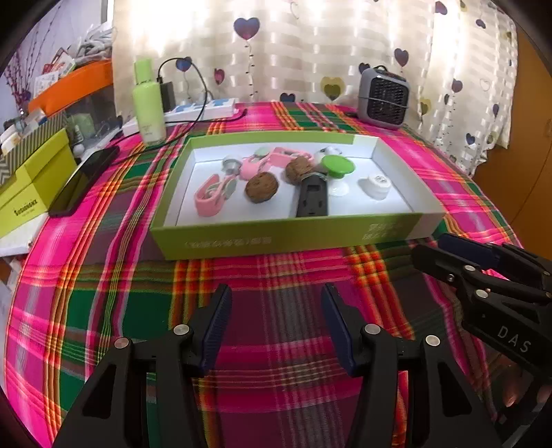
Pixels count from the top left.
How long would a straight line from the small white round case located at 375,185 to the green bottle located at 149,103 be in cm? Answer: 33.7 cm.
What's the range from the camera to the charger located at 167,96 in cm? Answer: 32.6 cm.
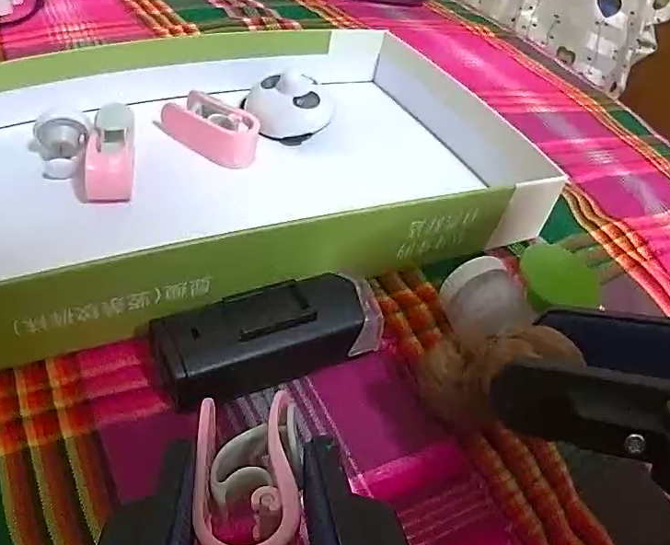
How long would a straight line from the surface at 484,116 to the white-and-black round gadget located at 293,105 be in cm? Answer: 9.2 cm.
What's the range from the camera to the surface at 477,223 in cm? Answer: 21.6 cm.
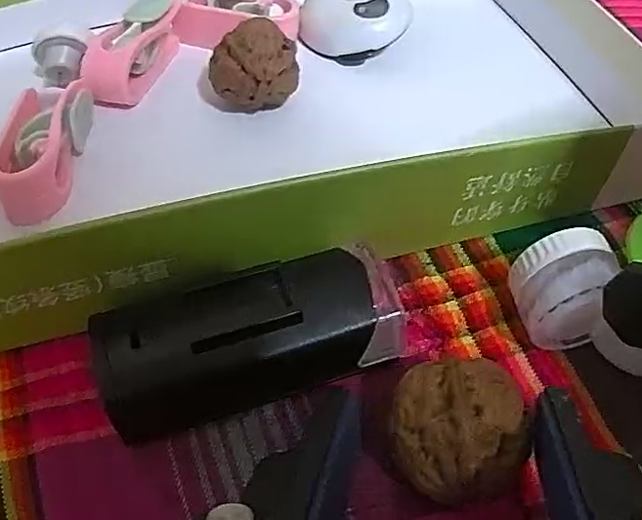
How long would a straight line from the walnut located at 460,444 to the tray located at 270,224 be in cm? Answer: 6.0 cm.
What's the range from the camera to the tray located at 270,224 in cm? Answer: 13.0 cm.
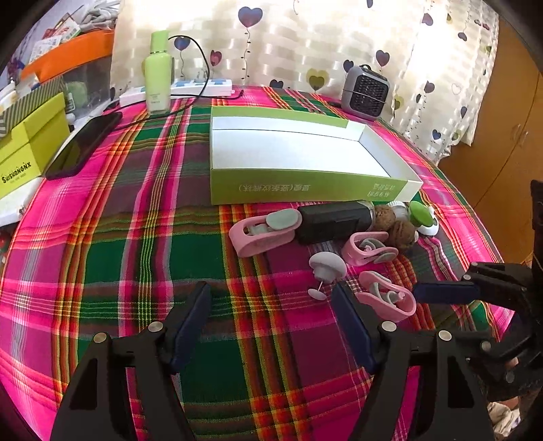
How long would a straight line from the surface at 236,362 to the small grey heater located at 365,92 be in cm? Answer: 54.9 cm.
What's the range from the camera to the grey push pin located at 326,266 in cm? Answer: 12.5 cm.
